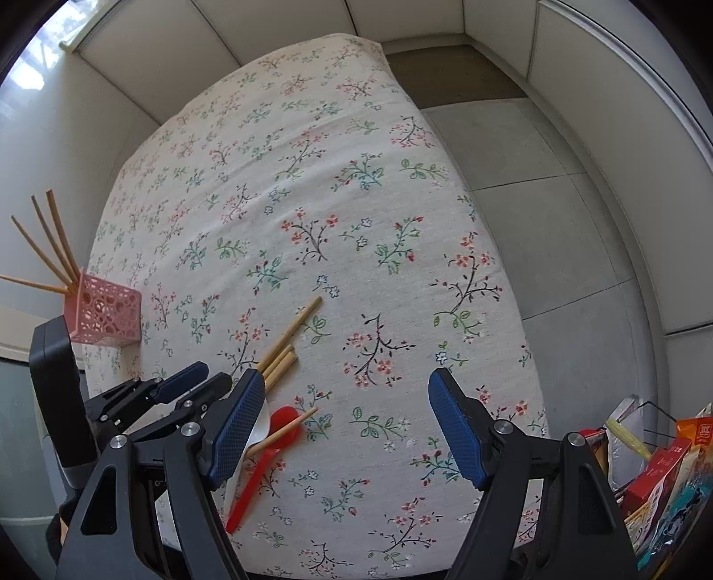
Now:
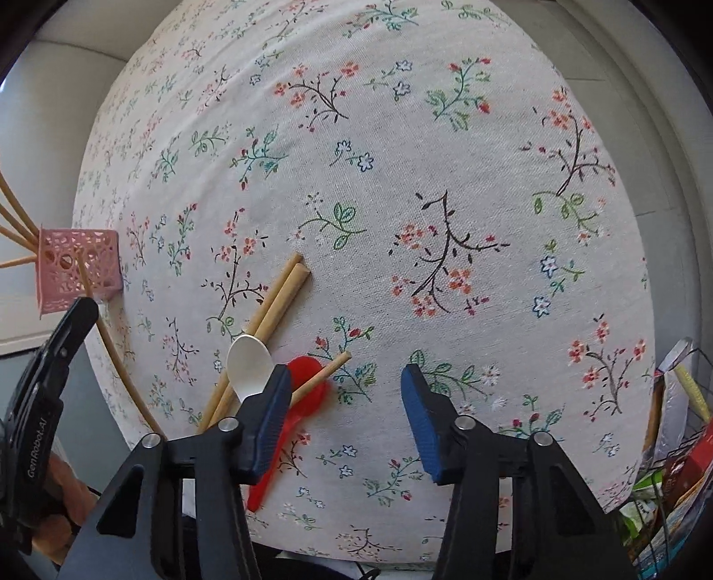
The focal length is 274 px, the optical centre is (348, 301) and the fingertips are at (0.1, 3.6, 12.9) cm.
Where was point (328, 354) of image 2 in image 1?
[302, 407]
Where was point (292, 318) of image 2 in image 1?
[282, 384]
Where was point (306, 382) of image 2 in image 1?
[287, 425]
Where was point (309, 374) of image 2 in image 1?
[289, 419]
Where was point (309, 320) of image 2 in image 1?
[292, 385]
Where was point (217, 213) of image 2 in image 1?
[235, 306]
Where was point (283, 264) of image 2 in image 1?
[279, 349]
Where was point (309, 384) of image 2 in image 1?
[288, 426]
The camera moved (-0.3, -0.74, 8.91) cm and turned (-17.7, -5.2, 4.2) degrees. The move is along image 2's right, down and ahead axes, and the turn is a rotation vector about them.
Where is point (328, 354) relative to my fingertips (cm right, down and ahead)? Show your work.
Same point in image 1: (302, 407)
Lens distortion: too large to triangulate
Depth by eye ≈ 14.0 cm
Right of the camera = (x - centre x) * depth / focal length = (328 - 348) * 14.0 / 274 = -1.0 cm
Down from the camera = (y - centre y) * depth / focal length = (354 - 301) * 14.0 / 274 = 2.7 cm
From the fingertips = (right, down, depth) - fingertips = (-1.0, 2.7, 14.0) - (0.1, 3.6, 12.9) = (-1.1, -0.9, 1.1) cm
Would the fingertips close on that exact spot? maybe
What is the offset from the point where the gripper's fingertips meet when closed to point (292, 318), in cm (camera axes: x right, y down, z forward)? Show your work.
Same point in image 1: (282, 384)
Lens distortion: too large to triangulate
Depth by eye ≈ 14.5 cm
Right of the camera = (x - centre x) * depth / focal length = (292 - 348) * 14.5 / 274 = -3.0 cm
Down from the camera = (y - centre y) * depth / focal length = (318 - 301) * 14.5 / 274 = 0.9 cm
From the fingertips = (right, down, depth) - fingertips = (-3.0, 0.9, 14.5) - (0.1, 3.6, 12.9) = (-3.1, -2.7, 1.6) cm
Would the fingertips close on that exact spot? no
